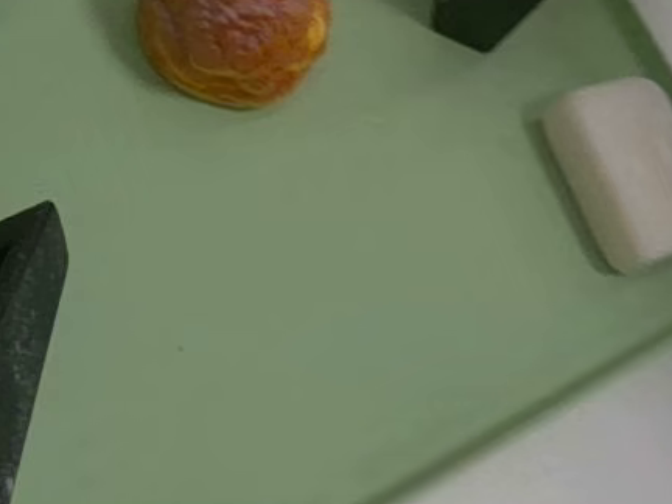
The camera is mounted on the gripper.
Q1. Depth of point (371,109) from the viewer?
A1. Its depth is about 43.0 centimetres.

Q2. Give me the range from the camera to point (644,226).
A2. Point (644,226) sits about 42.8 centimetres away.

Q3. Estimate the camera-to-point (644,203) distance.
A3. It's about 43.2 centimetres away.

